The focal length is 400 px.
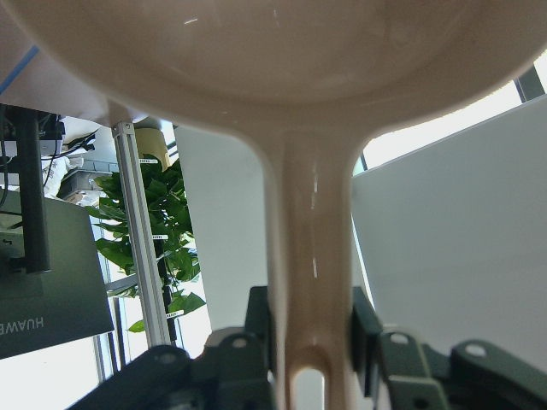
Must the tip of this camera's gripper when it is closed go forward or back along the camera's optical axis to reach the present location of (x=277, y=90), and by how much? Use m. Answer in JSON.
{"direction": "forward", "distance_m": 0.036}

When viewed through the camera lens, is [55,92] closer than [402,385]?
No

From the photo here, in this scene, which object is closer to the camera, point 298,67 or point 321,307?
point 321,307

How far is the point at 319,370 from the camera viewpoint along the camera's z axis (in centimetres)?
14.1

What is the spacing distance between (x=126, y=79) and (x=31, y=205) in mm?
705

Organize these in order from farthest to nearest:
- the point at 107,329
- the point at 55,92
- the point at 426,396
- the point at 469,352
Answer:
the point at 107,329, the point at 55,92, the point at 469,352, the point at 426,396

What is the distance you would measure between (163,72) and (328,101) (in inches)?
3.06

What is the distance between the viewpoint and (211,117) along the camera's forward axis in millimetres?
153

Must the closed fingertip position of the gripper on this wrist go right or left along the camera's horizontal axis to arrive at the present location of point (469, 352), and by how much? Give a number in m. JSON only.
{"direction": "right", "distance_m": 0.036}

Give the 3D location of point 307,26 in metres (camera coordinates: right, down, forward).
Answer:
(0.013, -0.085, 0.191)

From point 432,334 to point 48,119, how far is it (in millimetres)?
1276

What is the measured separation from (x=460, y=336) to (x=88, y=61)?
1377 mm

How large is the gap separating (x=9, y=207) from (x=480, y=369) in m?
0.863

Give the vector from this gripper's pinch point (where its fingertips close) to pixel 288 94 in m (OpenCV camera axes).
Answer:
(-0.008, -0.092, 0.036)

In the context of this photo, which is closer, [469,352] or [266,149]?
[469,352]

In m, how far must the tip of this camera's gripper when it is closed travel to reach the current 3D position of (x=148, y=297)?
0.673

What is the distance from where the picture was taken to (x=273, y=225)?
0.478 feet

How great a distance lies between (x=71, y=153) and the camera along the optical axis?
3.334 ft

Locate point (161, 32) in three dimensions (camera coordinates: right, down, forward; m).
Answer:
(-0.055, -0.079, 0.184)

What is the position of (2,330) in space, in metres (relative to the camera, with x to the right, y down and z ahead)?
(-0.457, 0.209, 0.653)

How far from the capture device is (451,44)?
7.00 inches

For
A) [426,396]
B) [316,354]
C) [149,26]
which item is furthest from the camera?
[149,26]

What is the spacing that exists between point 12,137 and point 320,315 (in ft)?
2.731

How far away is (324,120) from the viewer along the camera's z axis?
154 millimetres

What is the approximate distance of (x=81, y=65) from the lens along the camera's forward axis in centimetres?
14.7

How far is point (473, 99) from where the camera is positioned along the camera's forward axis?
5.80 inches

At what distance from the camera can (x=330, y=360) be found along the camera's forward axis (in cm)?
14.1
